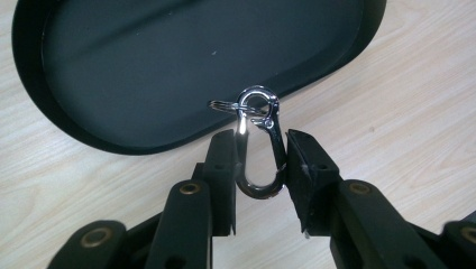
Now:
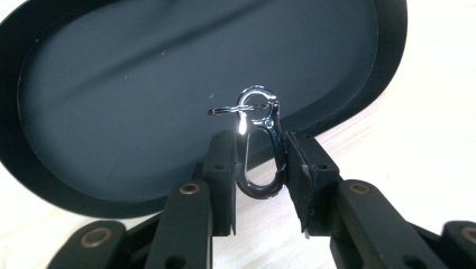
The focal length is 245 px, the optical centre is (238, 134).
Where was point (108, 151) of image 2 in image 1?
[123, 101]
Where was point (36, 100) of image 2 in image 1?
[58, 53]
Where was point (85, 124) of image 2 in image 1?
[102, 76]
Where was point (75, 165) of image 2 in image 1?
[94, 113]
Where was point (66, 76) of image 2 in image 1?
[85, 32]
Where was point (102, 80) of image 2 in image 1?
[117, 36]
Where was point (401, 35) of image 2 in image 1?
out of view
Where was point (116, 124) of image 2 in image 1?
[129, 77]
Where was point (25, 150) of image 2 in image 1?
[49, 98]
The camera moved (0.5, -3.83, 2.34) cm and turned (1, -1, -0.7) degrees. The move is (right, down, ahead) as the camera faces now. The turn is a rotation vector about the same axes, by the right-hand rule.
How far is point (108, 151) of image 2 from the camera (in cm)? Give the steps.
Match in image 1: (123, 101)
Lens distortion: small
Corrected for the turn = (123, 101) rotated by (-1, 1, 0.7) degrees = (129, 104)
Shift in y = 104 − 151 = -47 px
Pixels from centre = 104 − 134 = -30 px
Depth = (focal length × move down − pixels from centre × move ahead) ÷ shift = (245 × (-3.83) − (-30) × 2.34) ÷ (-47) = (-938.35 − (-70.2)) ÷ (-47) = -868.15 ÷ (-47) = 18.5 cm
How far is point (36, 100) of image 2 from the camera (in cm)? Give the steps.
Match in image 1: (58, 53)
Lens distortion: small
Corrected for the turn = (58, 53) rotated by (-1, 1, 0.7) degrees = (66, 57)
Shift in y = 57 − 100 = -43 px
Pixels from centre = 57 − 134 = -77 px
Depth = (focal length × move down − pixels from centre × move ahead) ÷ shift = (245 × (-3.83) − (-77) × 2.34) ÷ (-43) = (-938.35 − (-180.18)) ÷ (-43) = -758.17 ÷ (-43) = 17.6 cm
